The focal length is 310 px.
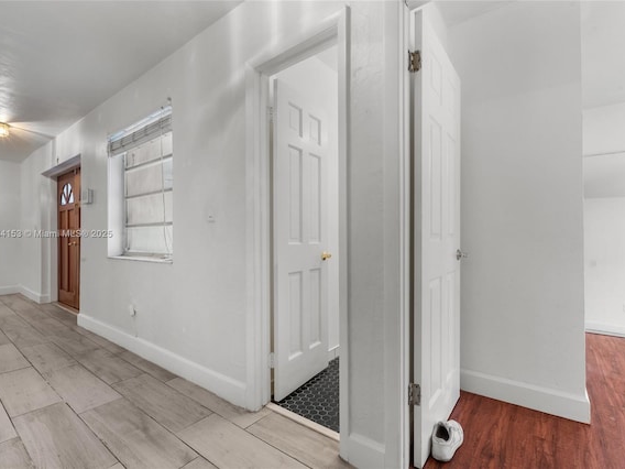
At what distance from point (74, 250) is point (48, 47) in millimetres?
3126

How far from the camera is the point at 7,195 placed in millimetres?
5662

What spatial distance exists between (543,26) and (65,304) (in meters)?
6.45

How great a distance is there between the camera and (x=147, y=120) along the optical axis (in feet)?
9.13

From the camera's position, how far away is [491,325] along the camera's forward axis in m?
2.01

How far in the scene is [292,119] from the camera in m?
2.07

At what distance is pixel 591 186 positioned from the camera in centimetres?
311

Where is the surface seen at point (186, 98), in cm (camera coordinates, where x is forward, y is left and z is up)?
(233, 94, 102)

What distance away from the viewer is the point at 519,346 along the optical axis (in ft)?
6.25

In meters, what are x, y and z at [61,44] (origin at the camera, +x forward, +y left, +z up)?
(2.34, 1.86, 1.41)

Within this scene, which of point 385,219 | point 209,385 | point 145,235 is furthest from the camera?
point 145,235

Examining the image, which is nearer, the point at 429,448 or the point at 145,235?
the point at 429,448

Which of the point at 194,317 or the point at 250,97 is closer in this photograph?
the point at 250,97

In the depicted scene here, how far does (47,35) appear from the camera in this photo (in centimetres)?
224

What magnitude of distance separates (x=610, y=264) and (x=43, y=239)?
7743 millimetres

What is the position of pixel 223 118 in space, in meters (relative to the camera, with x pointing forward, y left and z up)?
(2.04, 0.58, 0.77)

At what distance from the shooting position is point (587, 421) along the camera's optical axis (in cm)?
165

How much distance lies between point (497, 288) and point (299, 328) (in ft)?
4.50

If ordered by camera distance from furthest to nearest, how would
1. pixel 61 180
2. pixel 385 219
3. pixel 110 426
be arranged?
1. pixel 61 180
2. pixel 110 426
3. pixel 385 219

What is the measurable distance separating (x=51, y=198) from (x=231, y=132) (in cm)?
461

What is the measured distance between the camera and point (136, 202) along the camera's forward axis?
3.12 meters

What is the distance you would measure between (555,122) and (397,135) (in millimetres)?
1246

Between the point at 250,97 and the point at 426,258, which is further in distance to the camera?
the point at 250,97
